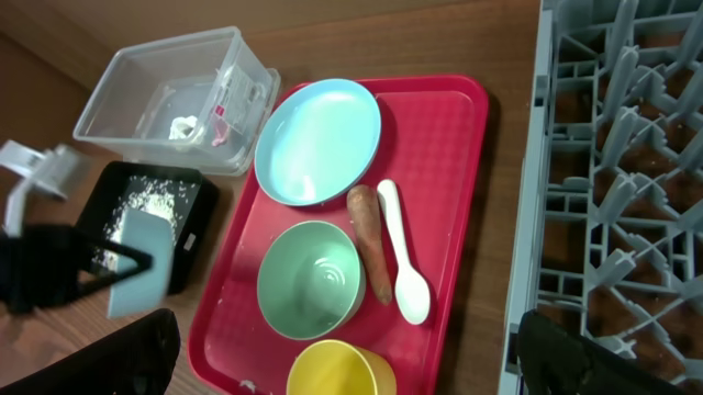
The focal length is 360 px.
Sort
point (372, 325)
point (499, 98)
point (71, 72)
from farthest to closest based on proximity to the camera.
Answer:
point (71, 72) > point (499, 98) > point (372, 325)

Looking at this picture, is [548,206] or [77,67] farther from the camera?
[77,67]

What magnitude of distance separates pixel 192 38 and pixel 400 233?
0.433m

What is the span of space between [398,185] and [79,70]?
2.829 feet

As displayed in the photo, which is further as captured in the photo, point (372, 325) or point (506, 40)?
point (506, 40)

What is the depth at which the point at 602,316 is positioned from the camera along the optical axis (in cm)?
28.1

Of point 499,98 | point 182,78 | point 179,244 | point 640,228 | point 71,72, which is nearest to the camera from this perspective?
point 640,228

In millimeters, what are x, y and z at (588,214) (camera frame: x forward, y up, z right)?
(298, -15, 203)

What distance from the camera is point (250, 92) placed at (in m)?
0.517

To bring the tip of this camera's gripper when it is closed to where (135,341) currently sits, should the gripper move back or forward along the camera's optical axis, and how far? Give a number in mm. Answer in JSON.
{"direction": "back", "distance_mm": 19}

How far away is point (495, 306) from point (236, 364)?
0.292 meters

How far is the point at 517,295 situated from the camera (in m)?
0.225

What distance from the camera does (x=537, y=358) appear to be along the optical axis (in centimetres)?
8.5

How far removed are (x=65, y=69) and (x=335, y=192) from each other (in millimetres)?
803

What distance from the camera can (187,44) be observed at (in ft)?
1.808

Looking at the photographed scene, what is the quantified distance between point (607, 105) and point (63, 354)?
783mm

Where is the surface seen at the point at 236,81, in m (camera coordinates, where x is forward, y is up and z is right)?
(0.487, 0.158, -0.152)

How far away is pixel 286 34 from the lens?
0.609 m

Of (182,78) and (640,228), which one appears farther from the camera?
(182,78)

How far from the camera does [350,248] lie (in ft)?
1.255

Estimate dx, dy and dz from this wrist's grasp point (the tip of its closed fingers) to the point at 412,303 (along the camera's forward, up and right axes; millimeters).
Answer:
(244, -67, 62)

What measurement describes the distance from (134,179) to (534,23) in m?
0.664

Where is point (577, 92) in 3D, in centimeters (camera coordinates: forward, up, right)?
(35.1, 10.4, 22.8)

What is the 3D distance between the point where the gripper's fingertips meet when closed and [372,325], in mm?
281

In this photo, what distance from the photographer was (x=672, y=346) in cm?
25.0

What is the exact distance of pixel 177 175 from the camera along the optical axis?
55.9 centimetres

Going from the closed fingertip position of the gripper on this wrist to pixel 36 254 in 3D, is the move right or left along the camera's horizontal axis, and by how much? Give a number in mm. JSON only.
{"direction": "left", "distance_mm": 229}
